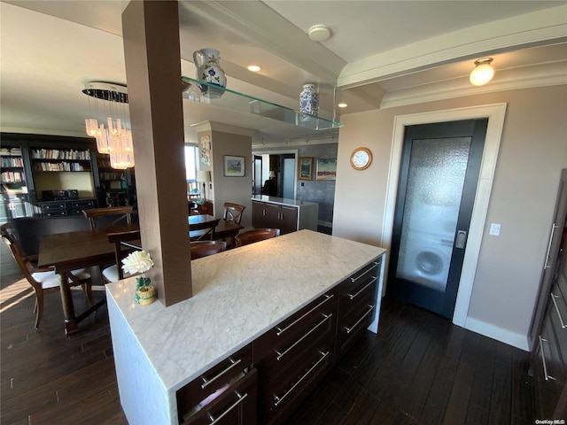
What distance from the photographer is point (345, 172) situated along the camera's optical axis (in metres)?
2.85

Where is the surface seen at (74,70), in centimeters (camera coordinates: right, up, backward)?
(-194, 132, -213)

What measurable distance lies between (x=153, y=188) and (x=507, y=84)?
9.00ft

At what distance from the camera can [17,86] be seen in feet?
8.42

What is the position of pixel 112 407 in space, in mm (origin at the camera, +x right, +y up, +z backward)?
(-1106, -1261, -1479)

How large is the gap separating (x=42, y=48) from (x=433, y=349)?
403cm

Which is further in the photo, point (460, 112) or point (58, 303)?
point (58, 303)

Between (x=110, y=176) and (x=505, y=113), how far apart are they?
26.4 ft

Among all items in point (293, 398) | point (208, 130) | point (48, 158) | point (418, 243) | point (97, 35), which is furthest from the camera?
point (48, 158)

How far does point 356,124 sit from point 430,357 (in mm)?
2427

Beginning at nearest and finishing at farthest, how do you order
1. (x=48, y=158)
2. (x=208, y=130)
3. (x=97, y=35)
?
(x=97, y=35)
(x=208, y=130)
(x=48, y=158)

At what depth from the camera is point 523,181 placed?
1.91 m

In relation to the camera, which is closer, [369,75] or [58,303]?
[369,75]

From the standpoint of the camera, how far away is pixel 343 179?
9.47ft

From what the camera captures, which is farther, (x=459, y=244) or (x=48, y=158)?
(x=48, y=158)

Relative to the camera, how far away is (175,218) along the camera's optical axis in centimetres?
109

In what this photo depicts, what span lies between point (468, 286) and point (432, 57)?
207cm

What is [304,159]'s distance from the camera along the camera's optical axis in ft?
22.2

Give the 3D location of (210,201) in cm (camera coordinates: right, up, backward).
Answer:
(-157, 24, -492)

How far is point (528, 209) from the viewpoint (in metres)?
1.91

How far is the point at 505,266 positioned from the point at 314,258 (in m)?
1.76

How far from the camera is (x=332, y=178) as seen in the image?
20.5 feet

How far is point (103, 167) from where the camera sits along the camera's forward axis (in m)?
6.22
